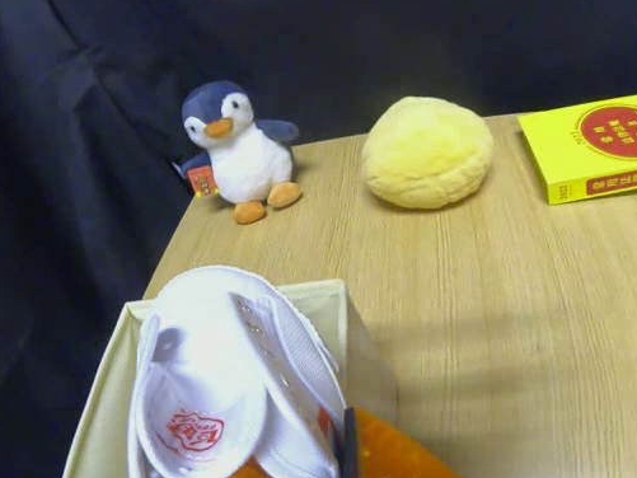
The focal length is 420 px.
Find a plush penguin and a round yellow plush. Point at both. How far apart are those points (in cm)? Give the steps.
Plush penguin: at (240, 151), depth ≈ 56.7 cm
Round yellow plush: at (426, 151), depth ≈ 45.9 cm
Difference in the image plane ≈ 23.9 cm
Depth difference = 56.7 - 45.9 = 10.8 cm
Total distance = sqrt(difference in the image plane^2 + depth difference^2) = sqrt(23.9^2 + 10.8^2) = 26.2 cm
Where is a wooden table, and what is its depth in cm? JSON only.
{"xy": [599, 355], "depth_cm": 32.1}
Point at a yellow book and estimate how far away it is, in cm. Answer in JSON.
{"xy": [619, 145], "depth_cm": 43.3}
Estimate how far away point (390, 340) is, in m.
0.409
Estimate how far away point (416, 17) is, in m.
0.591
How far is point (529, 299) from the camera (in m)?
0.393
